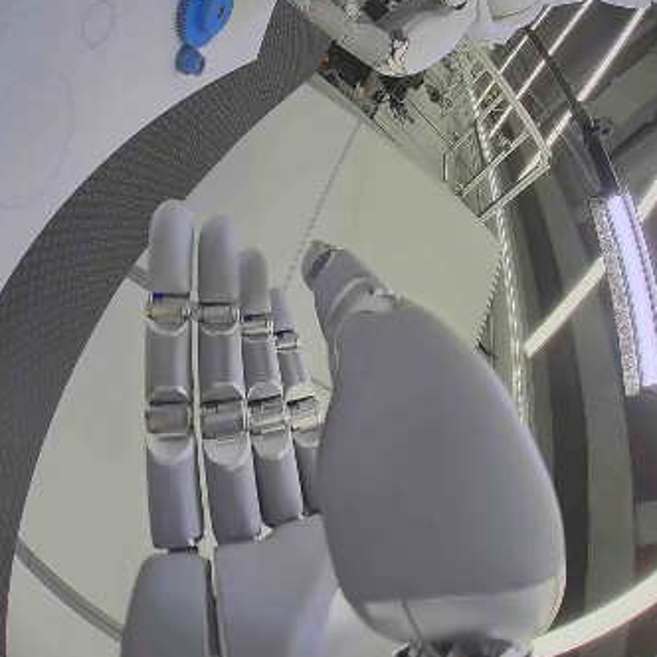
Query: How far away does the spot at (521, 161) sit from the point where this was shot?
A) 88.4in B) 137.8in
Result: A)
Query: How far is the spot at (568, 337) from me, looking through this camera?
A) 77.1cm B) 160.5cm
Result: B)
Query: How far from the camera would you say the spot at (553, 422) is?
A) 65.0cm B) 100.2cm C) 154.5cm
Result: C)
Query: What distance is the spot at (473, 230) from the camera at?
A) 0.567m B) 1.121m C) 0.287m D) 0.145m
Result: B)
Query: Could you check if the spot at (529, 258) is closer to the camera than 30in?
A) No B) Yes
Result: A)
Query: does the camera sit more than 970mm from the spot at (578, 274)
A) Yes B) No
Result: A)
